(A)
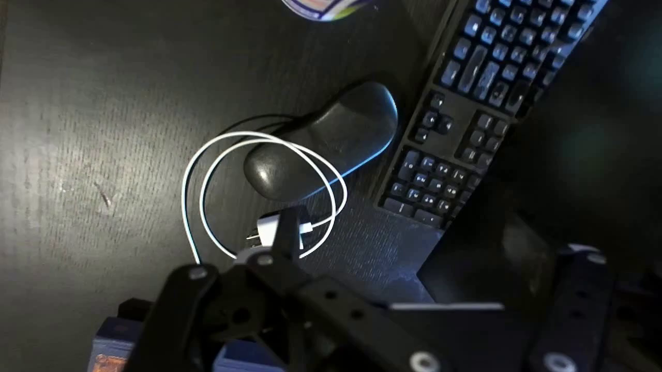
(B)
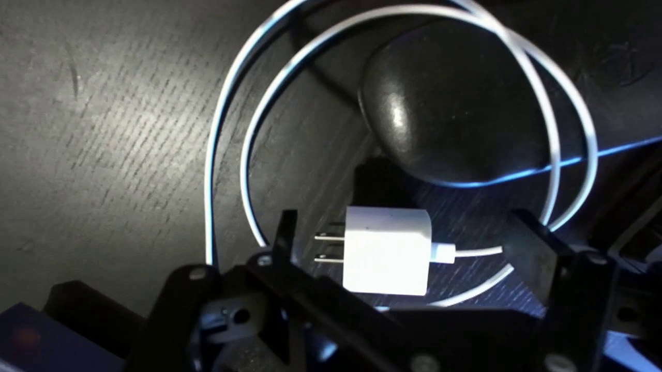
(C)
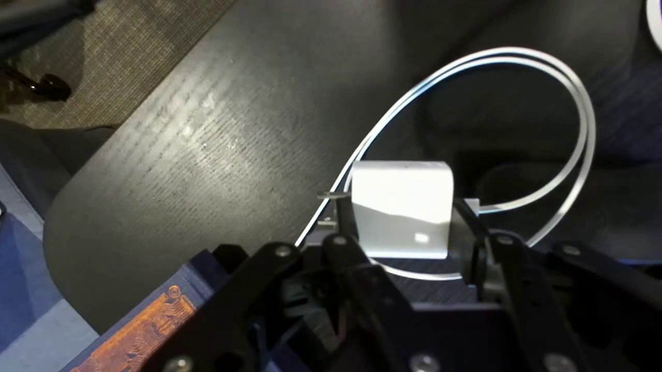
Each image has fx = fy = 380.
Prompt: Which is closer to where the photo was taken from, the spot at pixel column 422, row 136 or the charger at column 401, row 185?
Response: charger at column 401, row 185

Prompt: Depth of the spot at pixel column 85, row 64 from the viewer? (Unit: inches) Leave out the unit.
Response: 44.0

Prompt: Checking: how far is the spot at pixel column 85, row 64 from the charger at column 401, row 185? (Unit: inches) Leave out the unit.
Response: 50.1

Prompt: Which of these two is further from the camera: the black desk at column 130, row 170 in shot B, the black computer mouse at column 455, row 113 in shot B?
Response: black desk

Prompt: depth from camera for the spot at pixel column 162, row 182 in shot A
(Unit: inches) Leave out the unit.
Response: 15.8

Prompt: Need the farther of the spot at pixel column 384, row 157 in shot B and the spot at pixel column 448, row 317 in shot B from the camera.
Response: spot at pixel column 384, row 157 in shot B

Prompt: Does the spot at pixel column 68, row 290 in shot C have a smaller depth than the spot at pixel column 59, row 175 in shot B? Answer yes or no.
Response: No.

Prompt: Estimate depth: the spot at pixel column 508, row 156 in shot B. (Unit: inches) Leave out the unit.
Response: 6.3

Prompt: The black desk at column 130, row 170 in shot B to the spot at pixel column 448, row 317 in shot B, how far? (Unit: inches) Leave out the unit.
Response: 7.4

